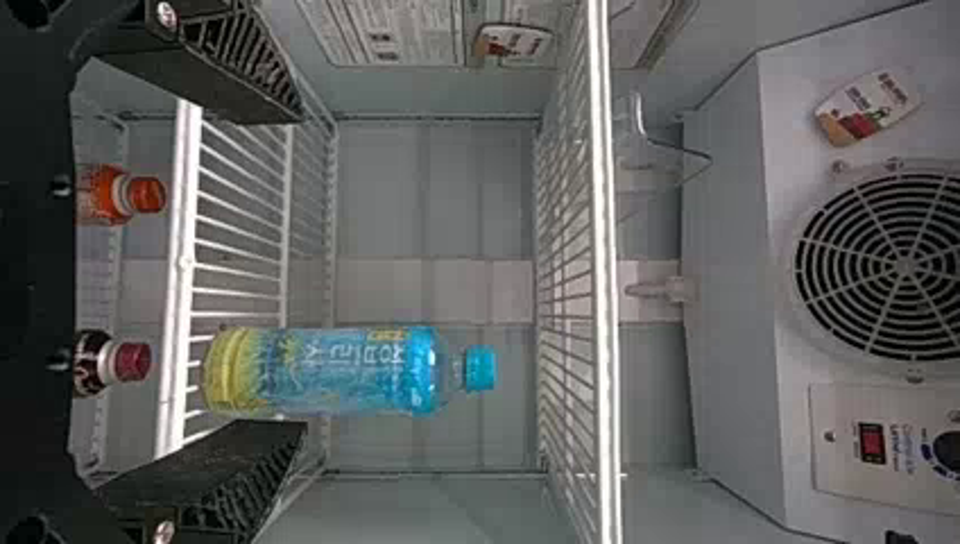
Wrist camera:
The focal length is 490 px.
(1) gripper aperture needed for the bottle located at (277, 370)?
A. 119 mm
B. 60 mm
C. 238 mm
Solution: B.
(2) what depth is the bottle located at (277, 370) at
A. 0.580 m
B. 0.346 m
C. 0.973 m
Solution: B.
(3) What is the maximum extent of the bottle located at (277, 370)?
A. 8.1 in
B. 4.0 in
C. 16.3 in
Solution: A.
